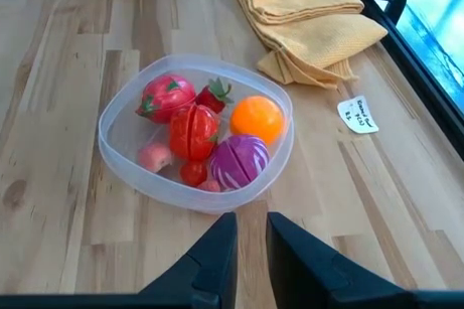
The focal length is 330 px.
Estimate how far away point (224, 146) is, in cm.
30.3
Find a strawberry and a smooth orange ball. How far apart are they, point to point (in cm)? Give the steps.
Strawberry: pixel (212, 98), depth ≈ 34.1 cm
Smooth orange ball: pixel (257, 120), depth ≈ 32.6 cm
Gap across the image ≈ 5.1 cm
Depth gap = 34.1 − 32.6 = 1.5 cm
Straight-line distance = √(gap across the image² + depth gap²) = √(5.1² + 1.5²) = 5.3 cm
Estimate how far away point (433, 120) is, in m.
0.413
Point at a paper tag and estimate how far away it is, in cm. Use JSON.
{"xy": [353, 109], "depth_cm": 41.1}
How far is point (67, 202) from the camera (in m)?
0.303
